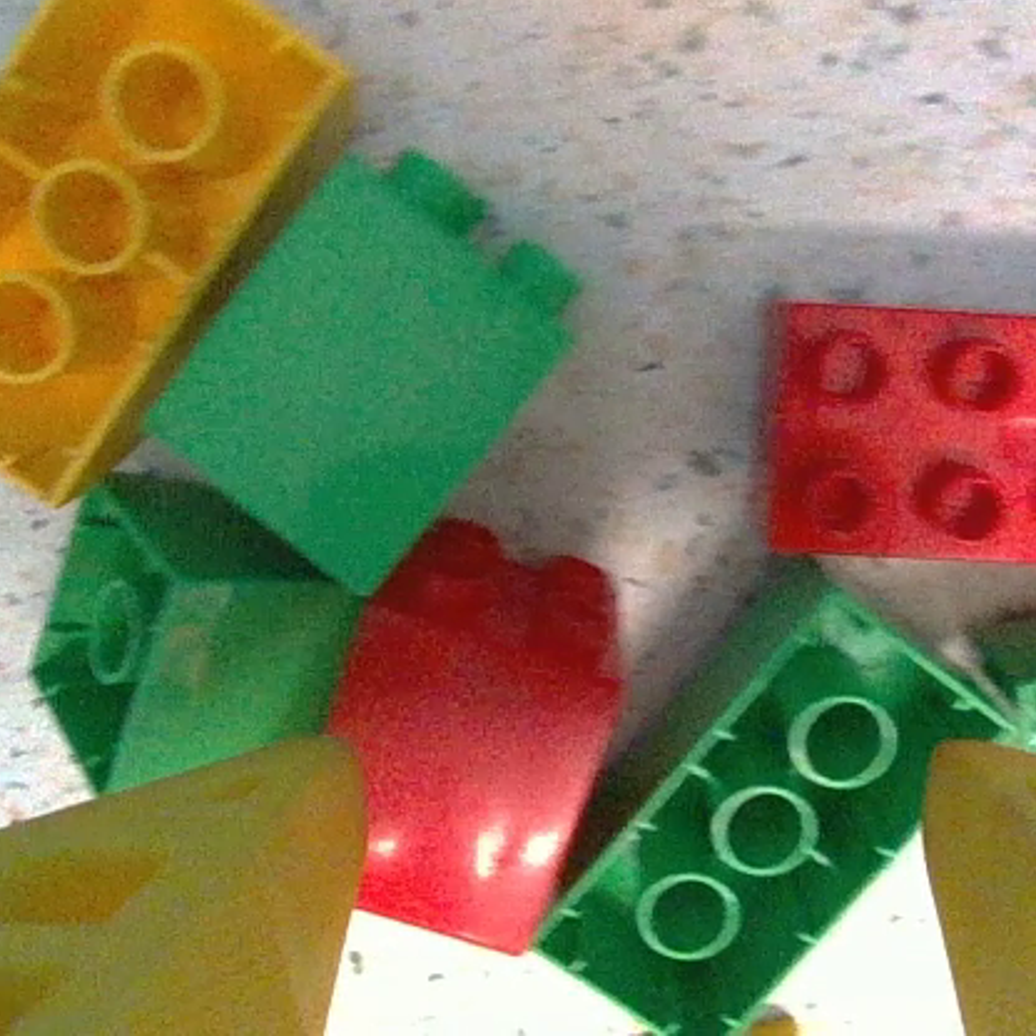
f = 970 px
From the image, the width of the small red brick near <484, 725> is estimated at 0.032 meters.
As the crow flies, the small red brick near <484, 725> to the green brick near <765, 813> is 0.043 meters.
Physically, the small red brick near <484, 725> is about 0.046 meters in length.
